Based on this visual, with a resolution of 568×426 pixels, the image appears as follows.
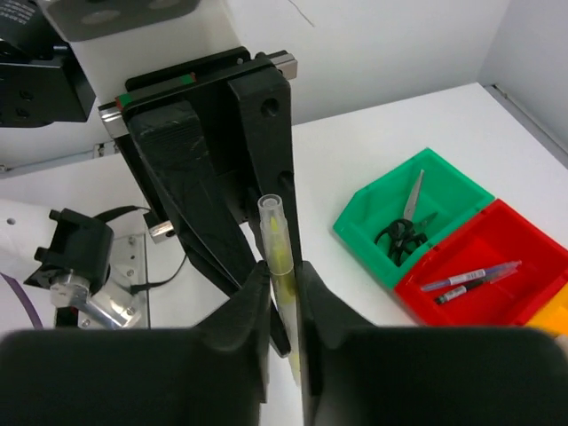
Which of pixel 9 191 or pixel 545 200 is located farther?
pixel 9 191

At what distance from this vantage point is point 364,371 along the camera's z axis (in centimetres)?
3.7

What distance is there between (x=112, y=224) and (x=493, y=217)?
0.548 meters

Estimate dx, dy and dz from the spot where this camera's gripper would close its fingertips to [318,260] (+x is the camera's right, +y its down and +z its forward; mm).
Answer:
(44, 40, 340)

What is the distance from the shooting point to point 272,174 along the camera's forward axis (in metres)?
0.147

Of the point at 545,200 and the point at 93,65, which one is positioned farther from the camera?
the point at 545,200

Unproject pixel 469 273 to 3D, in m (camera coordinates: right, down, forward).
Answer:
(0.233, 0.075, 0.448)

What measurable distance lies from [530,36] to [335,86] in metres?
0.365

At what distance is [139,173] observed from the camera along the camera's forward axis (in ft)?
0.503

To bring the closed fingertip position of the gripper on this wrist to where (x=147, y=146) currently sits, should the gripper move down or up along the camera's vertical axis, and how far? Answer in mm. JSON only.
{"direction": "up", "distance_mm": 46}

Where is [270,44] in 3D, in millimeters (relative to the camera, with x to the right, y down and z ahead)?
(-32, -305, 621)

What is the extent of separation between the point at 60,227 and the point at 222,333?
347 millimetres

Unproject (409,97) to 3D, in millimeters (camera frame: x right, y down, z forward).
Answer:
(275, -268, 788)

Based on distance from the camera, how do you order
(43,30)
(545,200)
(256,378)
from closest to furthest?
(256,378) < (43,30) < (545,200)

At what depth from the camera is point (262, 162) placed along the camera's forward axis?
0.142 metres

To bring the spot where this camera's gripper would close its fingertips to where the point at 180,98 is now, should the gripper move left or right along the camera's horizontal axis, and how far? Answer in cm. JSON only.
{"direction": "left", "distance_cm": 3.6}

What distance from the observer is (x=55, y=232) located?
341 millimetres

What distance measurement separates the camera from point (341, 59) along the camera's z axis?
2.212 feet

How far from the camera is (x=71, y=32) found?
11.0 centimetres

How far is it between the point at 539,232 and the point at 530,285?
7.4 cm

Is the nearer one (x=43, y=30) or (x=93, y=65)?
(x=93, y=65)

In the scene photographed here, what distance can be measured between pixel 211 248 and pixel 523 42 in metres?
0.781

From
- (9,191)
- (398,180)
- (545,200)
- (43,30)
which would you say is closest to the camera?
(43,30)

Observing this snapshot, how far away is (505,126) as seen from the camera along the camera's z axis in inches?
24.84

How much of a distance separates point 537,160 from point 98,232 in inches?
26.21

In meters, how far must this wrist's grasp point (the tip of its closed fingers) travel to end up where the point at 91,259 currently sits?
0.292

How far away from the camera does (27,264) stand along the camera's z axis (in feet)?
1.078
